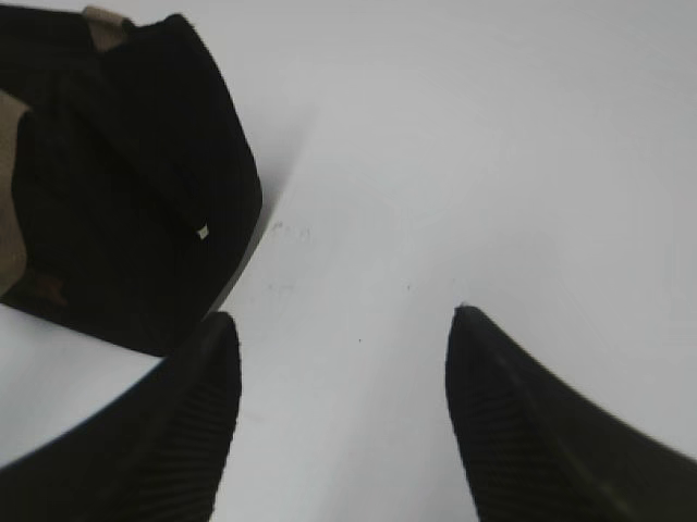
- Is the gap between the camera and point (277, 257) smaller than 170 millimeters?
a: No
b: Yes
- a
- Which is further off, point (135, 203) or point (334, 116)?
a: point (334, 116)
b: point (135, 203)
- a
- Let me know whether point (515, 331) is farther from the camera than 100 millimeters.
a: Yes
b: No
- a
- Ranking point (267, 87) and point (433, 484) by distance from the camera, which comes out farther?
a: point (267, 87)
b: point (433, 484)
- a
- Give the depth of point (603, 369) relative to the camera.
a: 346 millimeters
b: 592 millimeters
c: 202 millimeters
- a
